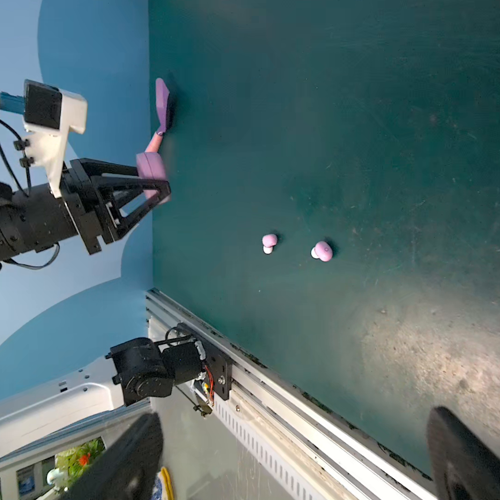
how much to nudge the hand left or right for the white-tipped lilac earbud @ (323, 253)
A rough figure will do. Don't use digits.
Forty-five millimetres to the right
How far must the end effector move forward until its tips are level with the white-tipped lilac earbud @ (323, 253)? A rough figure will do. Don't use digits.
Two hundred thirty-two millimetres
